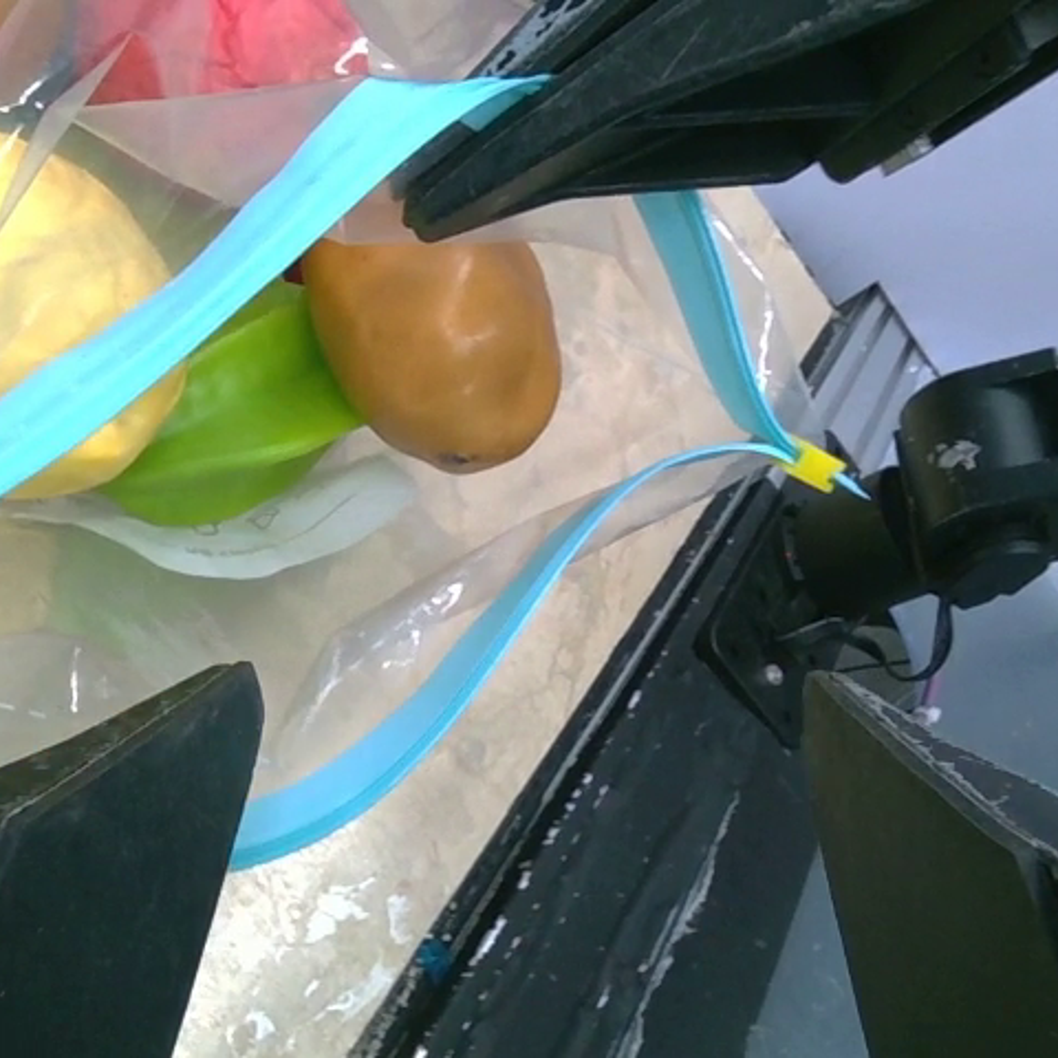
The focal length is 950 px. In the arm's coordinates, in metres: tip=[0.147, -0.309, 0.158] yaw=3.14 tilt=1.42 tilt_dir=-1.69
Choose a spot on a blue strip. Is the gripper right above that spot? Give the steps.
Blue strip: at (292, 816)
Going straight down, the gripper lands at: (386, 757)
Gap right in the image ≈ -0.014 m
Gap up in the image ≈ -0.013 m
Image right, in the arm's axes = (cos(yaw), sin(yaw)) = (cos(3.14), sin(3.14)) = (-1.000, 0.002)
Image up, in the arm's axes = (-sin(yaw), cos(yaw)) = (-0.002, -1.000)
Move = gap right · image right + gap up · image up = -0.014 · (-1.000, 0.002) + (-0.013) · (-0.002, -1.000) = (0.014, 0.013) m
Goal = tip + move = (0.147, -0.309) + (0.014, 0.013) = (0.161, -0.296) m
Distance to move = √(0.014² + 0.013²) = 0.019 m
Lined up (within 0.02 m)? 0.019 < 0.02, so yes
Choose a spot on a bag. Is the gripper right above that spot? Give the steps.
Bag: at (1, 435)
Going straight down, the gripper lands at: (386, 757)
Gap right in the image ≈ -0.079 m
Gap up in the image ≈ 0.004 m
Image right, in the arm's axes = (cos(yaw), sin(yaw)) = (cos(3.14), sin(3.14)) = (-1.000, 0.002)
Image up, in the arm's axes = (-sin(yaw), cos(yaw)) = (-0.002, -1.000)
Move = gap right · image right + gap up · image up = -0.079 · (-1.000, 0.002) + 0.004 · (-0.002, -1.000) = (0.079, -0.004) m
Goal = tip + move = (0.147, -0.309) + (0.079, -0.004) = (0.226, -0.313) m
Distance to move = √(0.079² + (-0.004)²) = 0.079 m
Lined up (within 0.02 m)? 0.079 ≥ 0.02, so no
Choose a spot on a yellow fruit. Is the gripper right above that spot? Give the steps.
Yellow fruit: at (1, 292)
Going straight down, the gripper lands at: (386, 757)
Gap right in the image ≈ -0.084 m
Gap up in the image ≈ 0.076 m
Image right, in the arm's axes = (cos(yaw), sin(yaw)) = (cos(3.14), sin(3.14)) = (-1.000, 0.002)
Image up, in the arm's axes = (-sin(yaw), cos(yaw)) = (-0.002, -1.000)
Move = gap right · image right + gap up · image up = -0.084 · (-1.000, 0.002) + 0.076 · (-0.002, -1.000) = (0.084, -0.076) m
Goal = tip + move = (0.147, -0.309) + (0.084, -0.076) = (0.231, -0.385) m
Distance to move = √(0.084² + (-0.076)²) = 0.113 m
Lined up (within 0.02 m)? 0.113 ≥ 0.02, so no
